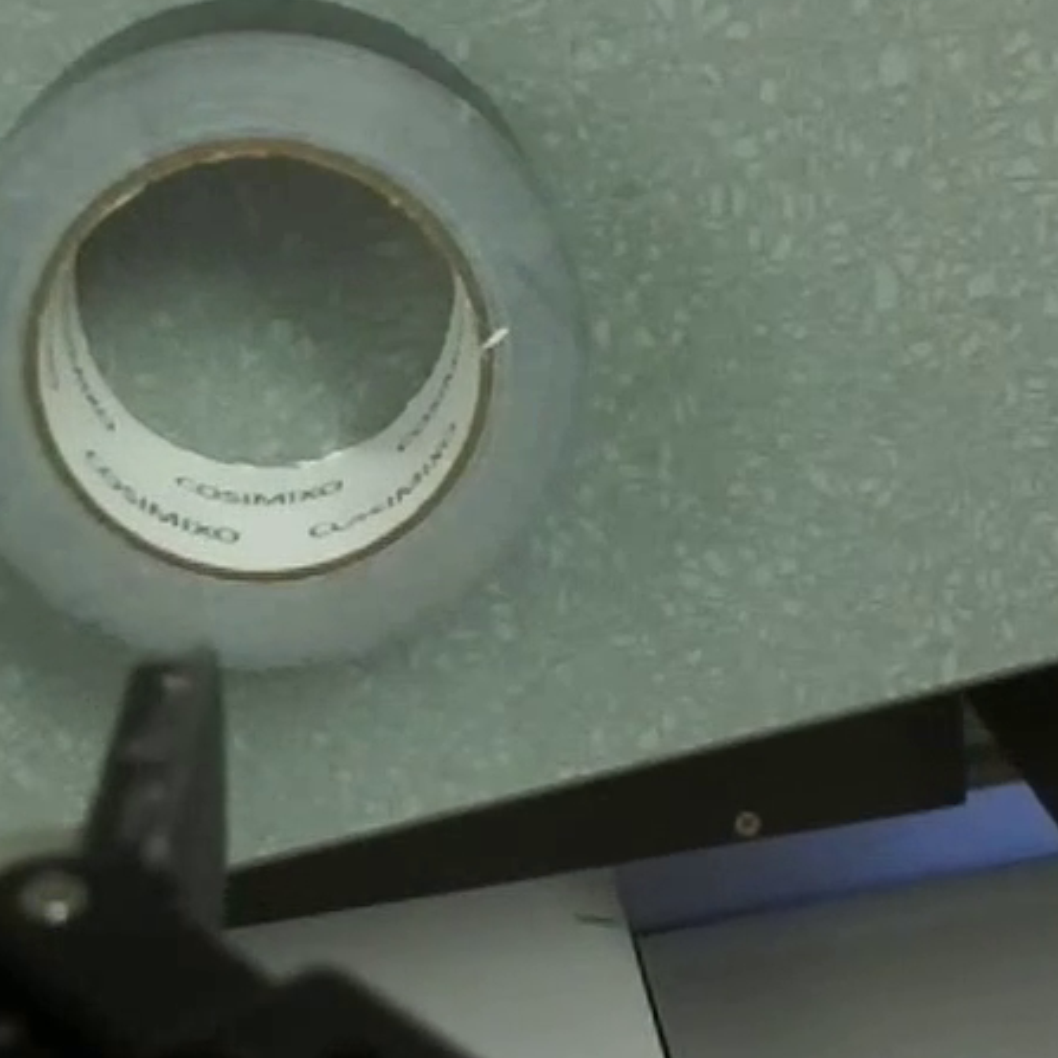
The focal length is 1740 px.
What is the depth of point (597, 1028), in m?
0.774
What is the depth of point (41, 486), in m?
0.304
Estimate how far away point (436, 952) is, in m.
0.814
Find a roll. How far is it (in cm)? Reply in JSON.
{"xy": [261, 559], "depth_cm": 31.5}
